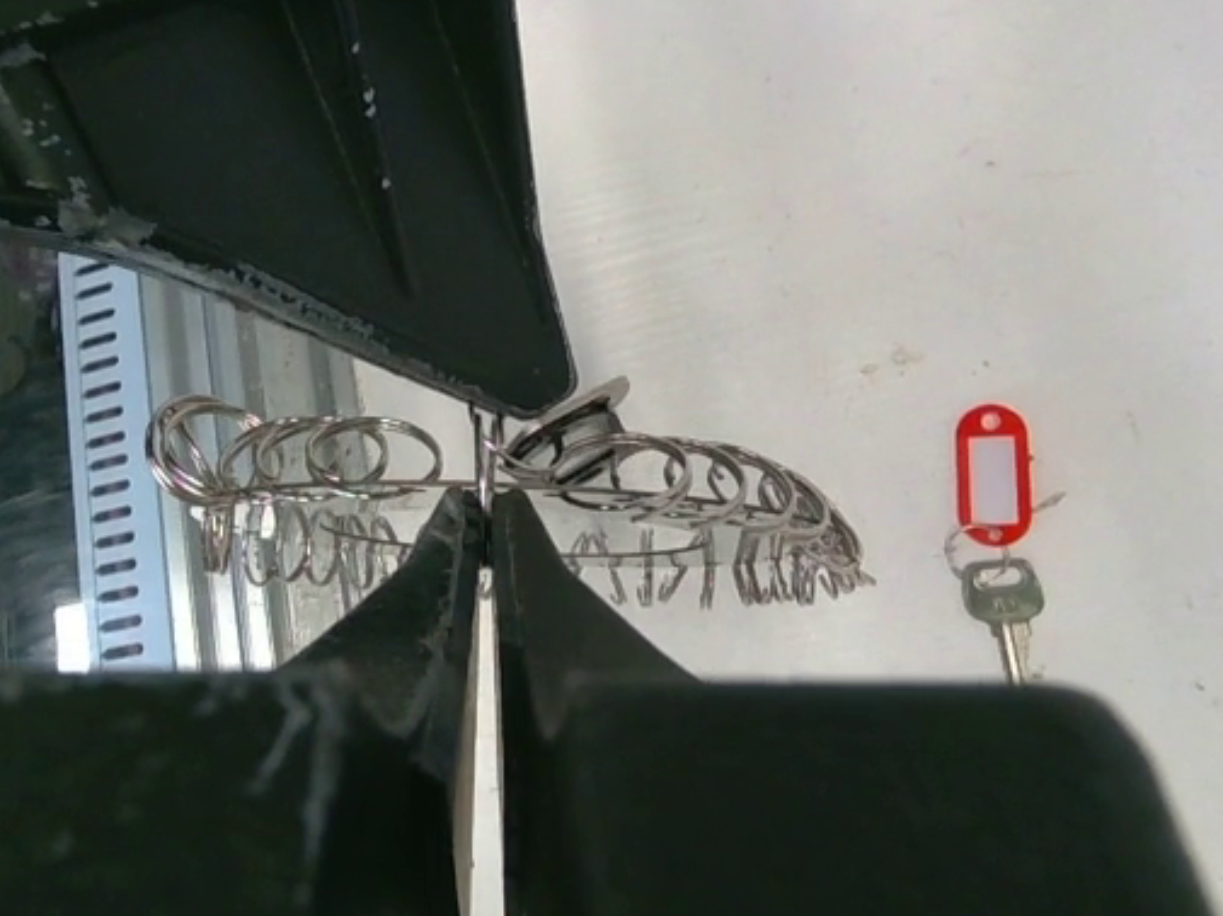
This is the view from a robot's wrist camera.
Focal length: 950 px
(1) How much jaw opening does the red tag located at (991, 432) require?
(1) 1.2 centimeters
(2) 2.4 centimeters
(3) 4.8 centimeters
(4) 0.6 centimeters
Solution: (2)
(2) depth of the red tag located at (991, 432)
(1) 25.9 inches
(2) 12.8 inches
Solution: (2)
